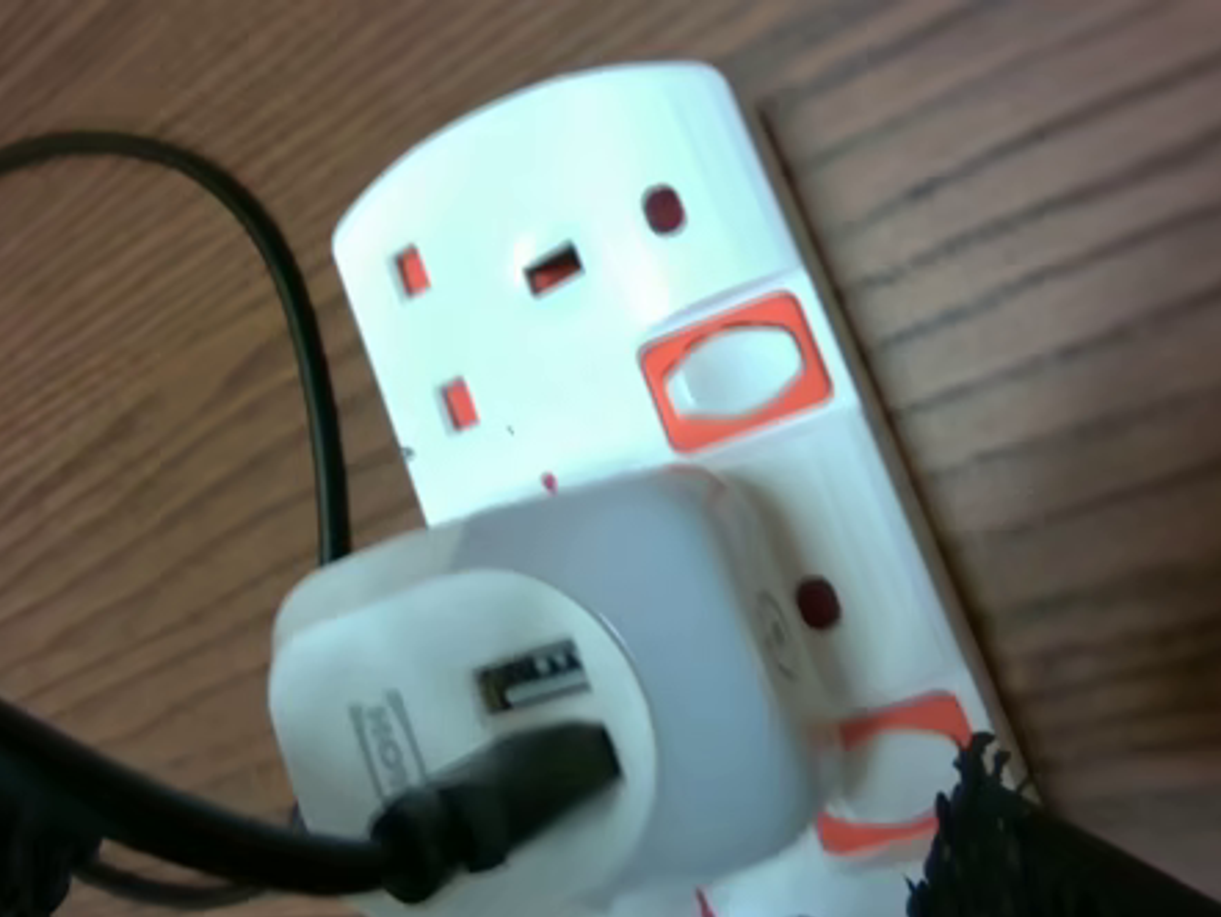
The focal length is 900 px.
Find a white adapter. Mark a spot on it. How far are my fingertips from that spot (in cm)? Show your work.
Where the fingertips would meet: at (503, 822), depth ≈ 9.5 cm
White adapter: at (584, 606), depth ≈ 9.1 cm
Ahead = object depth - fingertip depth = 9.1 - 9.5 = -0.4 cm
Right of the fingertips ≈ 0.8 cm
Down from the fingertips ≈ -2.3 cm
Distance = √(ahead² + right² + down²) = √((-0.4)² + 0.8² + (-2.3)²) = 2.5 cm
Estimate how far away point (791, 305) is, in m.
0.115
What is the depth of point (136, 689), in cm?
21.9
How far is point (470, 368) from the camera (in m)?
0.134
